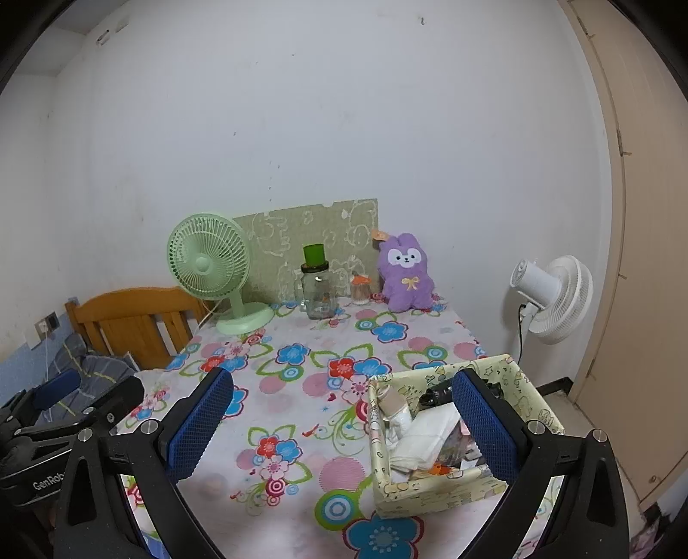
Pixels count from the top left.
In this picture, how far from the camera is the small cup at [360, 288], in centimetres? 71.1 centimetres
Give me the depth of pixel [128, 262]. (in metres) 0.750 metres
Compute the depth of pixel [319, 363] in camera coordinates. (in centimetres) 50.7 centimetres
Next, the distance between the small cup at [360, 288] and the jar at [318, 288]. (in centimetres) 12.1 centimetres
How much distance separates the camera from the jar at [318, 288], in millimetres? 653 millimetres
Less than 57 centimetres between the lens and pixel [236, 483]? yes
